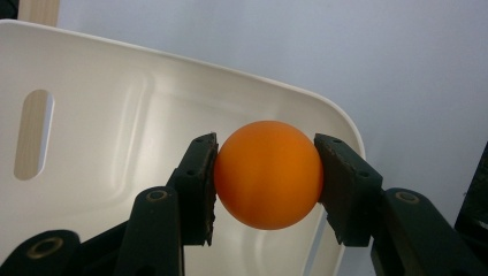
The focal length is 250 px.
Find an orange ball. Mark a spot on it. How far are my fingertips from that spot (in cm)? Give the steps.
Where the fingertips would meet: at (265, 154), depth ≈ 11.4 cm
Orange ball: at (268, 175), depth ≈ 8.0 cm
Ahead = object depth − fingertip depth = 8.0 − 11.4 = -3.4 cm
Right of the fingertips ≈ -0.2 cm
Down from the fingertips ≈ 0.4 cm
Total distance = √(ahead² + right² + down²) = √((-3.4)² + (-0.2)² + 0.4²) = 3.4 cm
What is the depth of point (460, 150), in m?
0.234
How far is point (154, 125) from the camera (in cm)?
30.4
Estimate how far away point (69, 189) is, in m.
0.269
